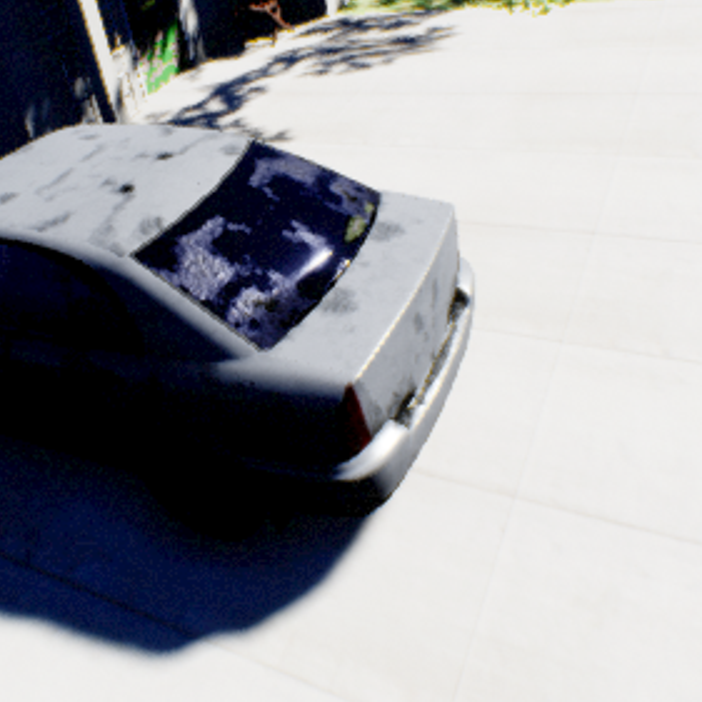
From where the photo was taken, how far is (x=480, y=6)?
34.6 feet

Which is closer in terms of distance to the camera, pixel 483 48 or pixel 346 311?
pixel 346 311

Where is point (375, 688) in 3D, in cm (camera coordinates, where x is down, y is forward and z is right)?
(138, 365, 7)

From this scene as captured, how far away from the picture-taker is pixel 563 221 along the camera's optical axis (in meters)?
6.22

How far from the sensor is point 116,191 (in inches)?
158

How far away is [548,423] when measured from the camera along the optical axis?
469 cm

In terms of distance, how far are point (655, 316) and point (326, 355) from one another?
263 cm

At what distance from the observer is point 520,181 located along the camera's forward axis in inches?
266

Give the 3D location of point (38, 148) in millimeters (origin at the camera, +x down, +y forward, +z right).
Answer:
(-1267, 4658, -1954)

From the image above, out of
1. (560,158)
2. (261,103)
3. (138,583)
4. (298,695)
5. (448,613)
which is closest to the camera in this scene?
(298,695)

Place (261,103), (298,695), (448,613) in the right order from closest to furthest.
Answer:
(298,695)
(448,613)
(261,103)

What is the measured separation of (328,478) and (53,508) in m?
1.87

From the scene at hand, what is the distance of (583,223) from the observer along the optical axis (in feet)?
20.2

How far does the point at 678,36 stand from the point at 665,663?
7.18 meters

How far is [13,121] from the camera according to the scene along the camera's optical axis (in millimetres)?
7822

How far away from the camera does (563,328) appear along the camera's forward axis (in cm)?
528

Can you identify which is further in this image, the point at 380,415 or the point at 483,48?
the point at 483,48

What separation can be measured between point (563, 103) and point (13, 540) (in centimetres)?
621

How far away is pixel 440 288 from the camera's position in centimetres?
420

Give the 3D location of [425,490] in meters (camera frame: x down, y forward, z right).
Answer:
(0.69, 4.41, 0.36)

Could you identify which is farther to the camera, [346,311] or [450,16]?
[450,16]

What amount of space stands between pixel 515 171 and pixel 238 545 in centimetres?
416

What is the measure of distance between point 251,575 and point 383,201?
6.84 ft
